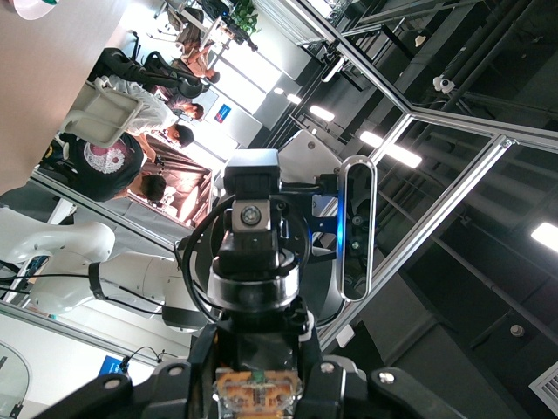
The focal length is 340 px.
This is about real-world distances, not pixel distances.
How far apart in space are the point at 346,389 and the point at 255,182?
0.086 metres

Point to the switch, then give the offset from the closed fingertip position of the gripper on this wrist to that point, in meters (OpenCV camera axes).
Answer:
[258, 393], offset (0.001, 0.009, -0.031)

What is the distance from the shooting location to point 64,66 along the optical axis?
0.999 metres

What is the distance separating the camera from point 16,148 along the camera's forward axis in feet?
3.288

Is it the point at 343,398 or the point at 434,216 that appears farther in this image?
the point at 434,216

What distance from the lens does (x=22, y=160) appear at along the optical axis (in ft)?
3.563

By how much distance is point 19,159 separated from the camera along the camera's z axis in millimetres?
1062

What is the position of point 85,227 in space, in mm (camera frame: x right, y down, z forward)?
(-484, 35, 826)

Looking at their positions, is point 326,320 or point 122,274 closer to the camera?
point 326,320

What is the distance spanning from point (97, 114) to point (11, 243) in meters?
1.299

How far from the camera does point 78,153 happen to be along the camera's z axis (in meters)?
1.878

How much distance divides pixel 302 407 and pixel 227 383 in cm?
5.3

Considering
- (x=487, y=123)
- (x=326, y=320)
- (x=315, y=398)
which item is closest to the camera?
(x=315, y=398)

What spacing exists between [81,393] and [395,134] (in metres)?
1.457

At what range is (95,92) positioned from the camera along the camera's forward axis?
180.7cm

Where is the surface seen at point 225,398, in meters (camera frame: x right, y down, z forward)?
(-0.022, 0.073, 0.132)

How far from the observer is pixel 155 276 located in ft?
2.396

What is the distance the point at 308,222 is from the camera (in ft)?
0.817
